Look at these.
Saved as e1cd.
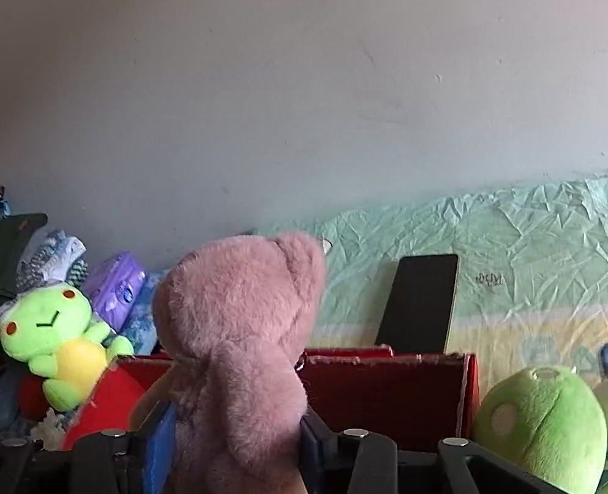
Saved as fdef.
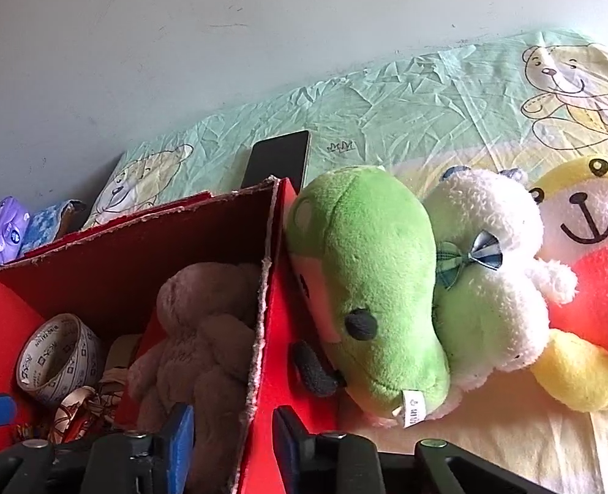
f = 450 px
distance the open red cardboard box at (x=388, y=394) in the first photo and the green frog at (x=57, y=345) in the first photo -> Roughly 0.455 m in a straight line.
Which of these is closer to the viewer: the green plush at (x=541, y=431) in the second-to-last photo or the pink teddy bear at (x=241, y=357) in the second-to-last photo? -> The pink teddy bear, by the look of it.
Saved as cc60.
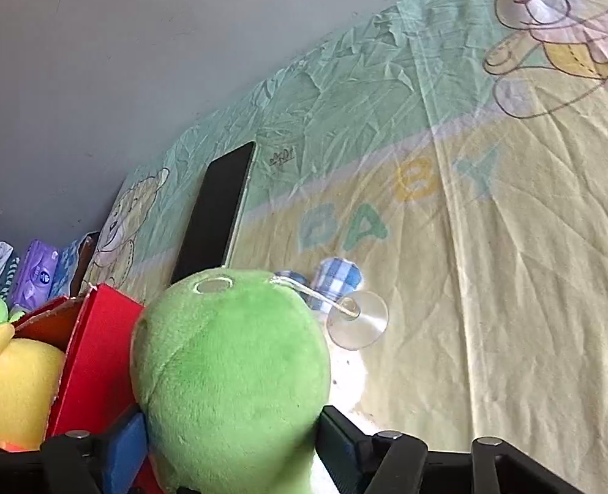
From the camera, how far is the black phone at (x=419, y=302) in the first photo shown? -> The depth is 0.467 m.
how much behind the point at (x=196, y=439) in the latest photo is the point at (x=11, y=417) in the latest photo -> It's 0.133 m deeper.
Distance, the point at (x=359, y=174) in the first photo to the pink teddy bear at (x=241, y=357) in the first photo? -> Estimated: 0.554 m.
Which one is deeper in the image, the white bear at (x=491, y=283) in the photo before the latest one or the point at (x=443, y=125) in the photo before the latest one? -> Probably the point at (x=443, y=125) in the photo before the latest one.
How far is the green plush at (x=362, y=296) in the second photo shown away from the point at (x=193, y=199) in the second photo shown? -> Just about 0.141 m.
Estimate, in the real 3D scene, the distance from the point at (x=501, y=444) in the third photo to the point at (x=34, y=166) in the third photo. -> About 0.864 m apart.
